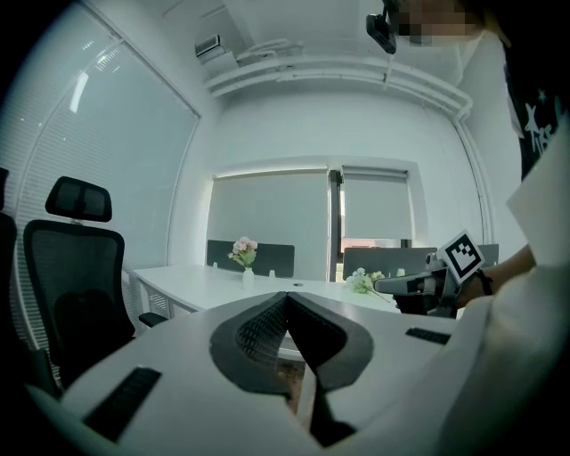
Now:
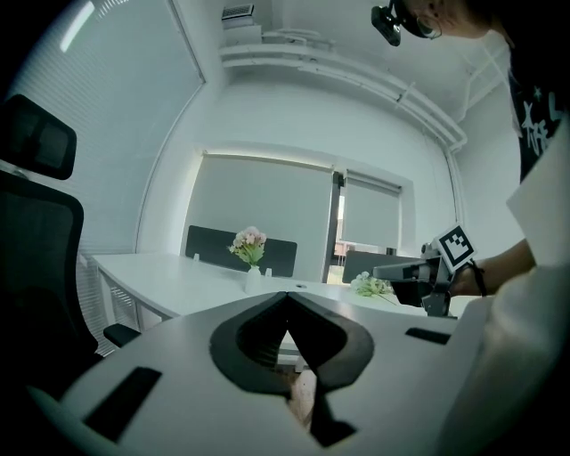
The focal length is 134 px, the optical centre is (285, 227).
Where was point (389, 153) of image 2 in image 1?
[385, 138]
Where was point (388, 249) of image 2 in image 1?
[403, 241]
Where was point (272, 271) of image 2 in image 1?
[275, 272]
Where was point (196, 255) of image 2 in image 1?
[214, 263]
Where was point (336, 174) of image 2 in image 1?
[333, 172]
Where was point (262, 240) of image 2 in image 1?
[253, 246]
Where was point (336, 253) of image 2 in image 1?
[341, 251]
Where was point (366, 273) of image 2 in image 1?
[362, 270]
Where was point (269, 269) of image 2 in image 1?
[272, 271]
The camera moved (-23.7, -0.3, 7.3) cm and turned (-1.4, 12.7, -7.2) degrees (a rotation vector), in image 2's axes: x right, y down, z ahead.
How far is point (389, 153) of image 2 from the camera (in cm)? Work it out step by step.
Same point in image 1: (385, 138)
Lens distortion: too large to triangulate
Depth by eye ≈ 104.0 cm
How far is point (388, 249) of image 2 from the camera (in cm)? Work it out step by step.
Same point in image 1: (403, 241)
Lens distortion: too large to triangulate
Depth by eye ≈ 122.6 cm
